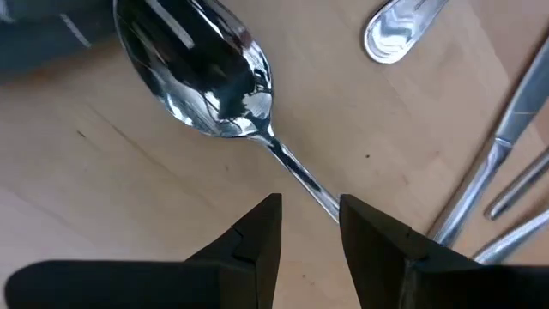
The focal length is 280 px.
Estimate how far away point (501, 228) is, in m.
0.159
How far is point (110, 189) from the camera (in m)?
0.118
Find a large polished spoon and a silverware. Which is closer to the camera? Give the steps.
Large polished spoon: pixel (195, 52), depth ≈ 9.1 cm
Silverware: pixel (530, 94), depth ≈ 13.4 cm
Compare the depths: 9.1 < 13.4
Closer: large polished spoon
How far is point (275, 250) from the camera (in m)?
0.085
